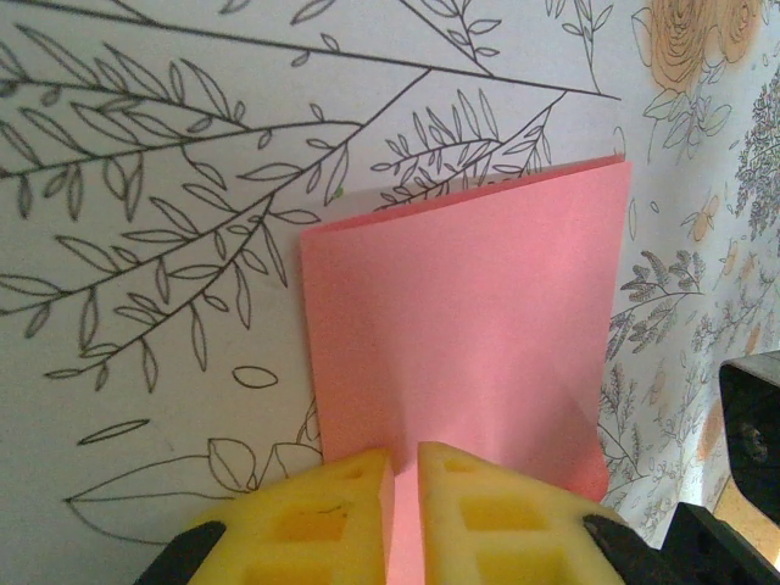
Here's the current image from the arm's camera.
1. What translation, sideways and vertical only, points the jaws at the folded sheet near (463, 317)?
Right: 0.012 m, up: 0.026 m
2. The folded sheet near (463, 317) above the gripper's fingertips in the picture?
Yes
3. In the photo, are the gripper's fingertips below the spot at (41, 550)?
No
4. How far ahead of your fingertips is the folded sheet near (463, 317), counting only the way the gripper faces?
0.015 m
